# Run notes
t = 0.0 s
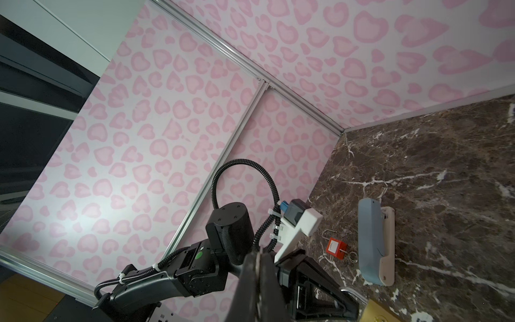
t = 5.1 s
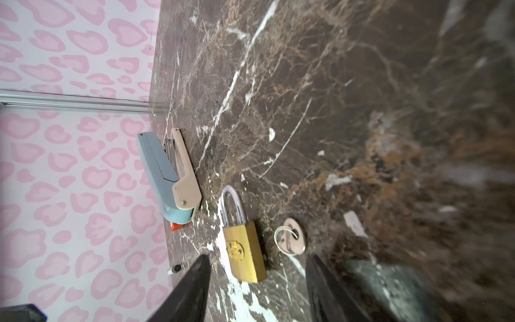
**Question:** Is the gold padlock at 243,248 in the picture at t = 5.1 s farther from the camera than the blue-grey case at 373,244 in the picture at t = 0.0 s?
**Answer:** Nope

